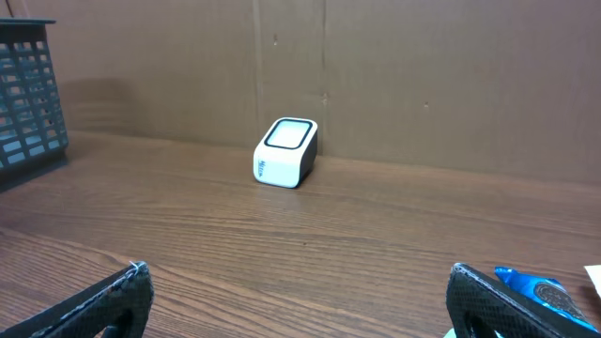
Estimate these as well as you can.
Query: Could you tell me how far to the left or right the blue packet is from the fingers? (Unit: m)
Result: right 0.219 metres
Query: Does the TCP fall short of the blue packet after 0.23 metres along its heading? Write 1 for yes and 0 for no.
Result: 0
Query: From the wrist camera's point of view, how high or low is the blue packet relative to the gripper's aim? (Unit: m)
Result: down 0.140 metres
